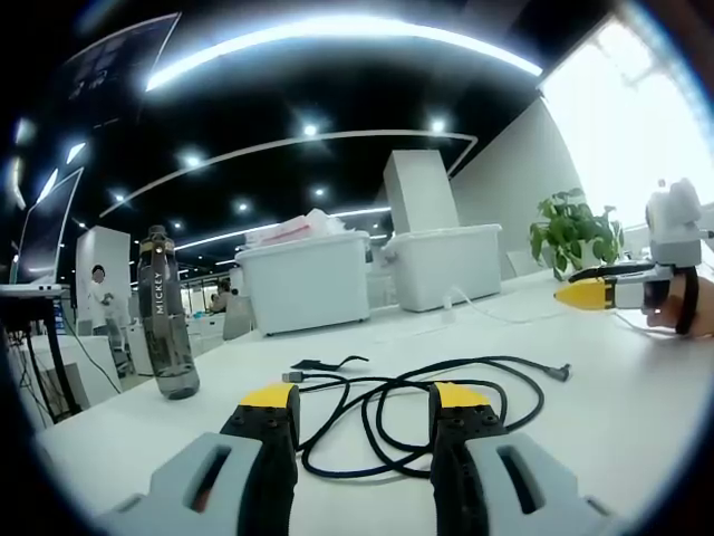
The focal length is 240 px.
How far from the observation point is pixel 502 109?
2179mm

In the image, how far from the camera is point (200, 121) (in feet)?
5.986

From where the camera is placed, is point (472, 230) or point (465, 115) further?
point (465, 115)

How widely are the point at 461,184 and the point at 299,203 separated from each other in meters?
3.273

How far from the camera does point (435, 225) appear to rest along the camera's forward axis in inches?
116.44

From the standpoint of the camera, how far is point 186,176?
270.4 centimetres

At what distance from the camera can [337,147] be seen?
3163 millimetres

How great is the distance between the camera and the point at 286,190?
159.58 inches

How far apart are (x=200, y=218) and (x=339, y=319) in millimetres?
4871

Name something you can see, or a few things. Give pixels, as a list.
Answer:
- short black Velcro strap (326, 363)
- potted plant (573, 229)
- black data cable (503, 404)
- white desk (625, 426)
- dark water bottle (167, 319)

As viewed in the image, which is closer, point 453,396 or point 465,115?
point 453,396

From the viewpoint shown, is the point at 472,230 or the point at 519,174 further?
the point at 519,174

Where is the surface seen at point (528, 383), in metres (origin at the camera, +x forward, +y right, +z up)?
(0.161, 0.150, -0.103)

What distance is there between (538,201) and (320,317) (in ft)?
9.598

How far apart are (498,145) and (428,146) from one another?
1.126m

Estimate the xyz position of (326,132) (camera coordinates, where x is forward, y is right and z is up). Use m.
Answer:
(2.648, -0.504, 1.812)

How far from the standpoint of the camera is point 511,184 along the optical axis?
2.687 meters

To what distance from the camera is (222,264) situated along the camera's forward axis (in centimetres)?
542.7
